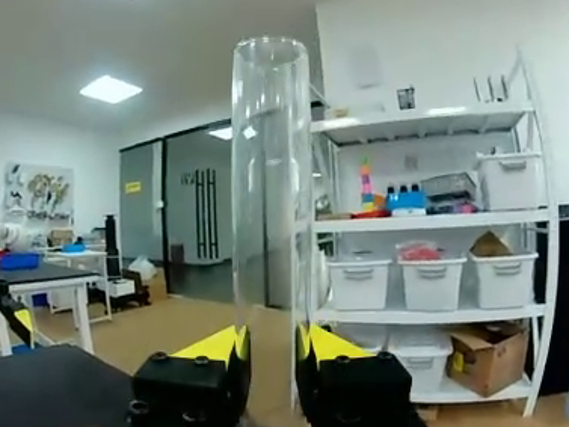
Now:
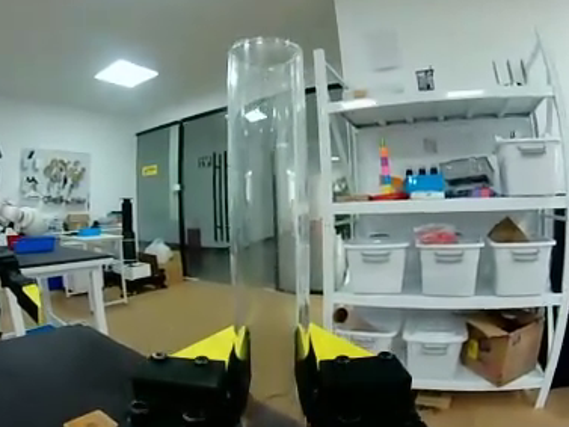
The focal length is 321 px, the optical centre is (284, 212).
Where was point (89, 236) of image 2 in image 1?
[73, 252]
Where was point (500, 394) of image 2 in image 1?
[487, 404]
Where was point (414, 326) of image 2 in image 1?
[398, 341]
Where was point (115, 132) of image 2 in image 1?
[99, 147]
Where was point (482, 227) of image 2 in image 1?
[464, 242]
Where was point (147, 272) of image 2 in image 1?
[131, 289]
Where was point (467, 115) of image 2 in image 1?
[448, 132]
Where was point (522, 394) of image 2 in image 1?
[510, 403]
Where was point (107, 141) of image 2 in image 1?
[91, 156]
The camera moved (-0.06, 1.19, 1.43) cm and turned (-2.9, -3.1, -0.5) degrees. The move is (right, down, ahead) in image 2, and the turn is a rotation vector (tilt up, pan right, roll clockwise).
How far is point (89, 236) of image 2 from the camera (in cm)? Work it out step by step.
In image 1: (73, 252)
Lens distortion: too large to triangulate
Depth by eye ≈ 298.4 cm
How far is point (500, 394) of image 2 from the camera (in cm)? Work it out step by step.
In image 1: (487, 404)
Lens distortion: too large to triangulate
Depth by eye ≈ 114.9 cm
